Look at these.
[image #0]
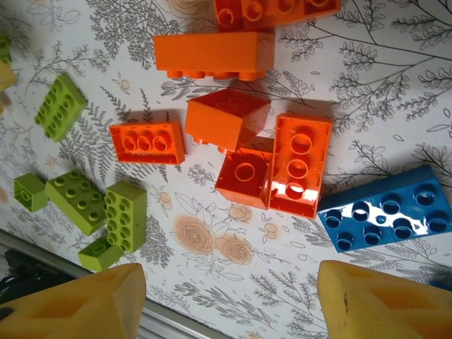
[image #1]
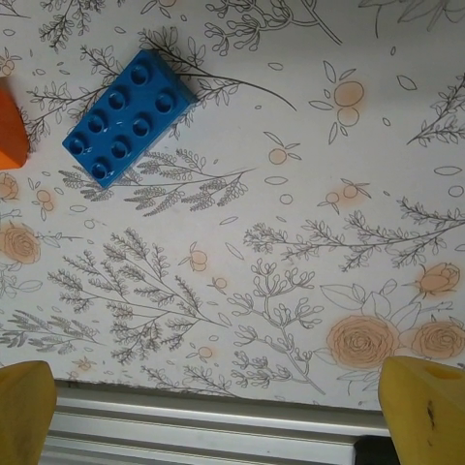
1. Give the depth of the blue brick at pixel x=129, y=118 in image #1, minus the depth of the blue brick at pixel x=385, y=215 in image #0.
1.1 inches
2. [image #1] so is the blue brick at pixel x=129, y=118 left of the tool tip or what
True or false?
True
